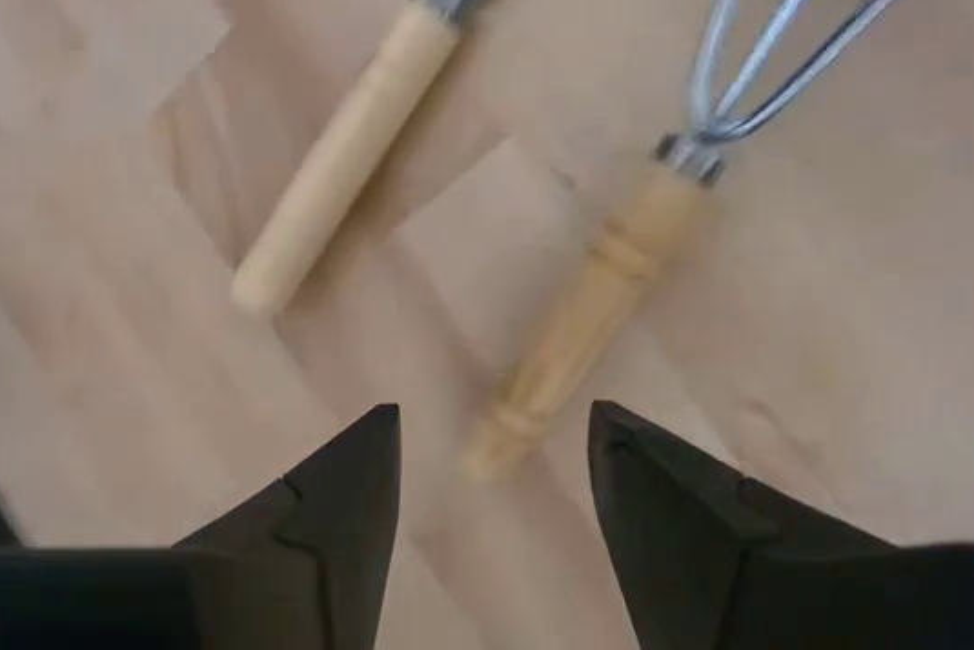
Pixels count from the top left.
**After a 90-degree clockwise rotation of the image, is the wooden handle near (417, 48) positioned below or above the wooden-handled mini rake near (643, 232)? Format: JSON**
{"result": "above"}

**Which side of the wooden handle is the inner side, facing the wooden-handled mini rake, in the image, left or right? Format: JSON**
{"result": "right"}

**Ranking the objects by how close they appear to the image's bottom edge, closest first, does the wooden handle rank above the wooden-handled mini rake? Format: JSON**
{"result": "no"}

